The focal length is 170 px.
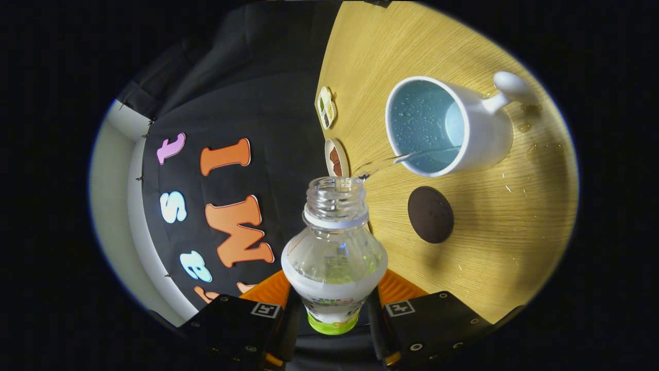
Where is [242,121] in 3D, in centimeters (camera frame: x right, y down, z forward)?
(-45.2, -40.0, 67.4)

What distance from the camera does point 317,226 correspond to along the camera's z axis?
0.08 meters

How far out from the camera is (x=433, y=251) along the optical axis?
0.21 m

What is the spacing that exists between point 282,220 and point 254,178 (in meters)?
0.24

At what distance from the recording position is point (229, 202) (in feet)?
2.07

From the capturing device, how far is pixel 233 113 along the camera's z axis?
668 millimetres

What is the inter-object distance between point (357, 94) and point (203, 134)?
81.2 cm

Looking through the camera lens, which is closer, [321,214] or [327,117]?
[321,214]

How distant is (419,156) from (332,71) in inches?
17.56

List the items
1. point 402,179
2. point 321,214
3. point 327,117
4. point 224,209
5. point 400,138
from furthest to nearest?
point 224,209
point 327,117
point 402,179
point 400,138
point 321,214

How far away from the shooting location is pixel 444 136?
141 mm

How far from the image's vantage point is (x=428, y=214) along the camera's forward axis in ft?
0.71

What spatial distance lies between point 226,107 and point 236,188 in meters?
0.54

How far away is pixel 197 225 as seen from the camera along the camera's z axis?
0.59 metres

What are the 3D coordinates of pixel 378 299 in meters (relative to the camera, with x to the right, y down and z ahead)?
(0.028, 0.077, 0.083)

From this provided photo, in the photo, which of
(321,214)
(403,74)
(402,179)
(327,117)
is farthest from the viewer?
(327,117)

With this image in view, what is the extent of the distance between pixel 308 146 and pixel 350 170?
13.56 inches

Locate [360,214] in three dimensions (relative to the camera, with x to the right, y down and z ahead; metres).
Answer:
(0.013, 0.013, 0.085)

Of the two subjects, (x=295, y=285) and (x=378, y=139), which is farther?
(x=378, y=139)

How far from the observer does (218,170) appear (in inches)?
24.95

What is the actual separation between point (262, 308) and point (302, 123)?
2.622ft

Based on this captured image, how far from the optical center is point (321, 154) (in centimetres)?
72.3
